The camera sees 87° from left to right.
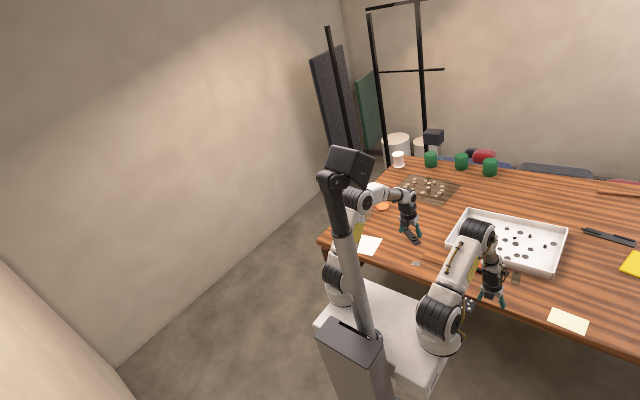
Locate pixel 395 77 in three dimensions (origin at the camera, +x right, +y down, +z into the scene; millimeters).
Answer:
(909, -1475, 4041)

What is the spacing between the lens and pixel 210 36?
285.2 cm

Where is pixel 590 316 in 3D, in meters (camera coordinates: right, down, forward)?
(1.203, 0.518, 1.492)

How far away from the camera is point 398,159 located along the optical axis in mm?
2864

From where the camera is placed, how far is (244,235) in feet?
11.723

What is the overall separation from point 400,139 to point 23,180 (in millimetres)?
3514

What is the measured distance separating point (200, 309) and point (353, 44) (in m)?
3.470

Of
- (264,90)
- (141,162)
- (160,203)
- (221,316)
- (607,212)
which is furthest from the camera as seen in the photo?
(264,90)

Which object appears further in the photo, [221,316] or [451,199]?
[221,316]

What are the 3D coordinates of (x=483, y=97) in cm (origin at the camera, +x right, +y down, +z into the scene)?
(172.5, -108.2, 354.0)

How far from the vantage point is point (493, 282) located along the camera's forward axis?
1.250 metres

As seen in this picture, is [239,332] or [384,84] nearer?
[239,332]

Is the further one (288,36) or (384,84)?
(384,84)

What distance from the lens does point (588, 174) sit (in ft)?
9.865

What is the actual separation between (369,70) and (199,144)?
7.805ft

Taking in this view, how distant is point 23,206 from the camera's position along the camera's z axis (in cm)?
214.2

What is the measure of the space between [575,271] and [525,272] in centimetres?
22.6

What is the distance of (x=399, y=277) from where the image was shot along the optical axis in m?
2.910

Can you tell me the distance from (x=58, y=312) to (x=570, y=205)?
3.529m

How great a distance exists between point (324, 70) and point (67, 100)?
2196 mm

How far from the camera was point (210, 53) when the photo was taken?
288.2 centimetres

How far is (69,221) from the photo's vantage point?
2348 millimetres

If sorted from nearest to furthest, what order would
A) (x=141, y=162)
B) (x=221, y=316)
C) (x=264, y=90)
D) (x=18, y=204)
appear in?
1. (x=18, y=204)
2. (x=141, y=162)
3. (x=221, y=316)
4. (x=264, y=90)
